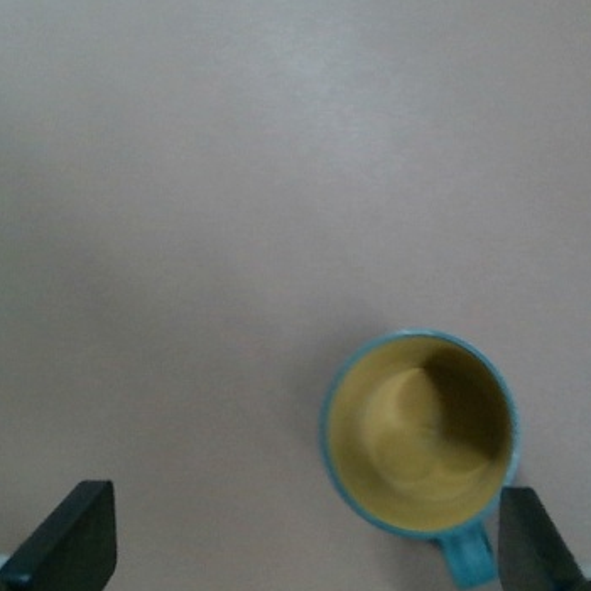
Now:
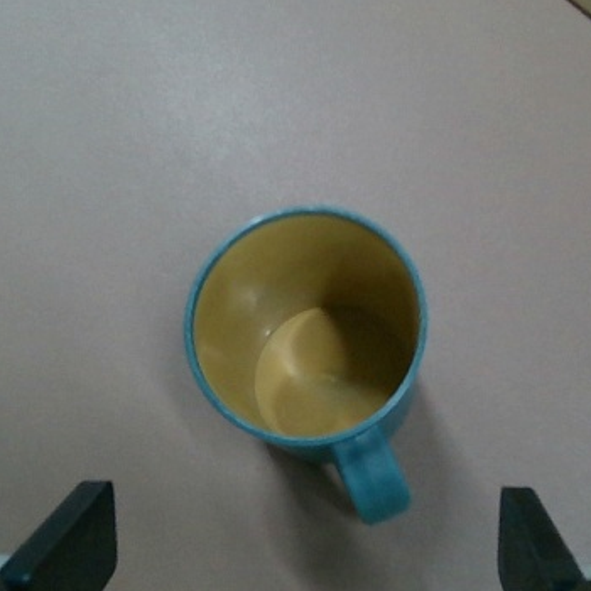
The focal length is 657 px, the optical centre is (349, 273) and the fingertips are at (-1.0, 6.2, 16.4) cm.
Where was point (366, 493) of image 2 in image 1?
[463, 574]
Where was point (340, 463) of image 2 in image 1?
[444, 550]
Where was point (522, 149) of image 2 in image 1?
out of view
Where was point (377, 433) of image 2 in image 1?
[474, 528]
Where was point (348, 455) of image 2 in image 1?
[452, 545]
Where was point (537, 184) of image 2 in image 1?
out of view
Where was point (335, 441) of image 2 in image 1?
[441, 537]
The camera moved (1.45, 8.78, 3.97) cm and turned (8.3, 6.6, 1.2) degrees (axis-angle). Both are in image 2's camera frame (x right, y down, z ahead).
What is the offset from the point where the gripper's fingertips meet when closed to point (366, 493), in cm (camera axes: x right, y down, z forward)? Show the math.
Match in image 1: (463, 574)
Lens distortion: small
With the camera's turn undone = (463, 574) rotated by (-8.3, -6.6, -1.2) degrees = (400, 691)
Parallax in y = 691 - 493 = 198 px
Pixels from centre = 691 - 273 = 418 px
Depth = (focal length * move down - pixels from centre * move ahead) / parallax = (657 * 8.78 - 418 * 3.97) / 198 = (5768.46 - 1659.46) / 198 = 4109 / 198 = 20.8 cm
Right of the camera = (x - centre x) * depth / focal length = (366 - 349) * 20.8 / 657 = 0.5 cm
Down from the camera = (y - centre y) * depth / focal length = (493 - 273) * 20.8 / 657 = 7.0 cm
From the fingertips = (right, down, depth) - fingertips = (0.5, 7.0, 20.8) - (-1.0, 6.2, 16.4) = (1.5, 0.8, 4.4) cm
If I closed now, would that point be between the fingertips? no
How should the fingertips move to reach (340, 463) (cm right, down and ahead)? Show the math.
Match in image 1: (444, 550)
Lens distortion: small
With the camera's turn undone = (444, 550) rotated by (-8.3, -6.6, -1.2) degrees = (379, 665)
Parallax in y = 665 - 463 = 202 px
Pixels from centre = 665 - 273 = 392 px
Depth = (focal length * move down - pixels from centre * move ahead) / parallax = (657 * 8.78 - 392 * 3.97) / 202 = (5768.46 - 1556.24) / 202 = 4212.22 / 202 = 20.9 cm
Right of the camera = (x - centre x) * depth / focal length = (340 - 349) * 20.9 / 657 = -0.3 cm
Down from the camera = (y - centre y) * depth / focal length = (463 - 273) * 20.9 / 657 = 6.0 cm
From the fingertips = (right, down, depth) - fingertips = (-0.3, 6.0, 20.9) - (-1.0, 6.2, 16.4) = (0.7, -0.2, 4.5) cm
If I closed now, would that point be between the fingertips? no
